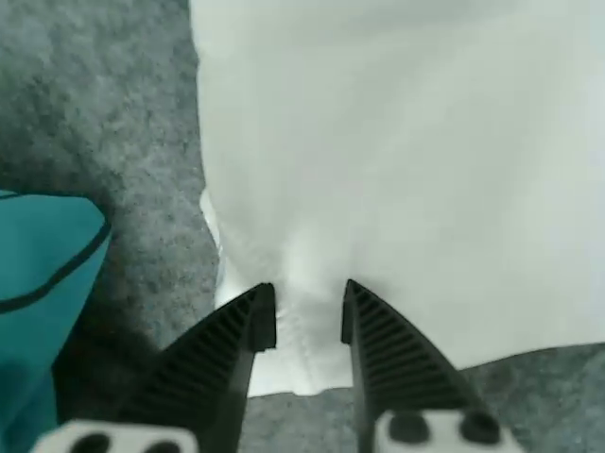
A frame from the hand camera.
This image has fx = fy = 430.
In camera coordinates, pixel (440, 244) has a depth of 143 millimetres.
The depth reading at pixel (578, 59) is 119 millimetres.
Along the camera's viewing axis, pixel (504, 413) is 185 millimetres out.
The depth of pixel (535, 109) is 127 millimetres.
